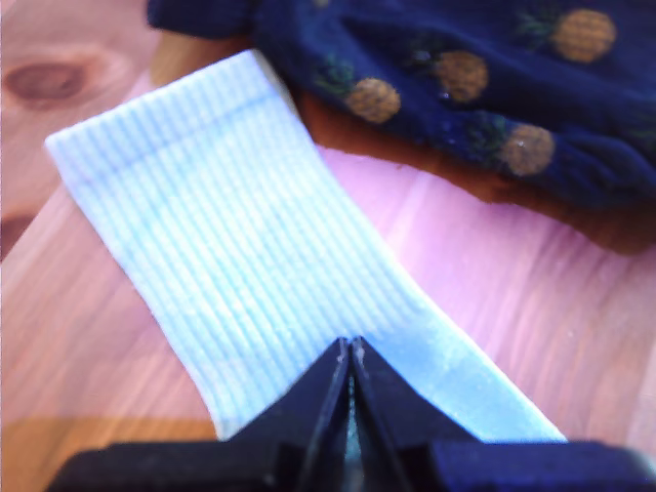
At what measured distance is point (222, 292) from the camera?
5.19 inches

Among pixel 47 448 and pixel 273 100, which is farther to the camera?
pixel 273 100

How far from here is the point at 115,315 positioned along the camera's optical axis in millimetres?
129

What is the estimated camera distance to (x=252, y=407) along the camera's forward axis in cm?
12.5

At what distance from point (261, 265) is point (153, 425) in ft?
0.17

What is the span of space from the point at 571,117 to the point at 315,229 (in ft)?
0.26

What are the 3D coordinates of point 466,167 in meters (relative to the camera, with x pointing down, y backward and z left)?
(-0.027, -0.149, -0.042)

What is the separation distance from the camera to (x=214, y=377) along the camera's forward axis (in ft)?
0.41

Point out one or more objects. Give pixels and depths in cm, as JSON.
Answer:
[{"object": "plain pale blue sock", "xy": [246, 255], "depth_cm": 13.5}]

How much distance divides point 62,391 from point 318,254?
0.08m

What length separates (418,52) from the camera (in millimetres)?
132

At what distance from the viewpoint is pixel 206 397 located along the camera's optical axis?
0.12m

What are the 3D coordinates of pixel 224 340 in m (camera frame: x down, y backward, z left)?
(0.025, -0.129, 0.031)

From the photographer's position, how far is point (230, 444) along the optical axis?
0.06m

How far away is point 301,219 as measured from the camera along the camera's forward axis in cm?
13.9

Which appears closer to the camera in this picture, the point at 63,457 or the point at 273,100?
the point at 63,457

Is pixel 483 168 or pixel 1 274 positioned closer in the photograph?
pixel 1 274

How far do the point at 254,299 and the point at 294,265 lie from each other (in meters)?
0.01
